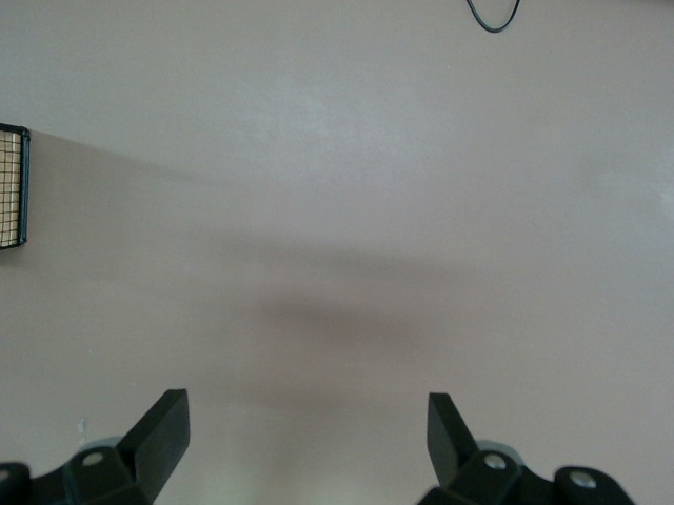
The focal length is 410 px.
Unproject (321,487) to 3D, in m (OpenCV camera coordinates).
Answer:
(-0.028, 0.368, 0.636)

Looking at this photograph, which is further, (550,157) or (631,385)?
(631,385)

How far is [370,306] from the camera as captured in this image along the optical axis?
22.99 inches

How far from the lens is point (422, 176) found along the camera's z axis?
0.552 m

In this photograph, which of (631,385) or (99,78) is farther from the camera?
(631,385)

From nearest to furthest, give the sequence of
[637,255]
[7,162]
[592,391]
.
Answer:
[7,162]
[637,255]
[592,391]

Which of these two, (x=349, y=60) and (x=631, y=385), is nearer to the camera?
(x=349, y=60)

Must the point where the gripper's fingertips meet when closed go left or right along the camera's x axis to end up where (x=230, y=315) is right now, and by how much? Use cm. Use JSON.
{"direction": "left", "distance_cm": 14.6}

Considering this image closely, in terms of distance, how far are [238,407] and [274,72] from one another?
47.9 centimetres

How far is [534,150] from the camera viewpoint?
0.548 meters

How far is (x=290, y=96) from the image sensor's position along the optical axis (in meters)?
0.531

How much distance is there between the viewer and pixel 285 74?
526 mm

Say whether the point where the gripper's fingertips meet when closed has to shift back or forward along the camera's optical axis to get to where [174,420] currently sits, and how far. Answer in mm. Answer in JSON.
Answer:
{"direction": "back", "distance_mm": 27}

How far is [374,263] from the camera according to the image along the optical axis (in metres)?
0.573

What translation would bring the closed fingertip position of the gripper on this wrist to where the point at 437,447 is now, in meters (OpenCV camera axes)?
(0.044, 0.005, -0.028)

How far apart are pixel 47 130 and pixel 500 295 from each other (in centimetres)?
65.9

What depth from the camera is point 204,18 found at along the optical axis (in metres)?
0.513

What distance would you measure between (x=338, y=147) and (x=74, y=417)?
561mm

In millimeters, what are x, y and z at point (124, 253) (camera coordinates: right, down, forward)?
(-300, -2, 566)

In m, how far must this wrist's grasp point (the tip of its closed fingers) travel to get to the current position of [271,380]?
0.466

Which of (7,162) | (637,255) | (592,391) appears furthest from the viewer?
(592,391)

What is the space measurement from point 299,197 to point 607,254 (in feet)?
1.451

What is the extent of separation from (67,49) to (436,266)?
22.16 inches

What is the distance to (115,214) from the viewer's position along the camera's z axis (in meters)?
0.555

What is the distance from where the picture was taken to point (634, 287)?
0.585 meters

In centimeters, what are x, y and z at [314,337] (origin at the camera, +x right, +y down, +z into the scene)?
(-3.7, 12.0, 59.1)

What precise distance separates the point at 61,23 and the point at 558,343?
0.803 metres
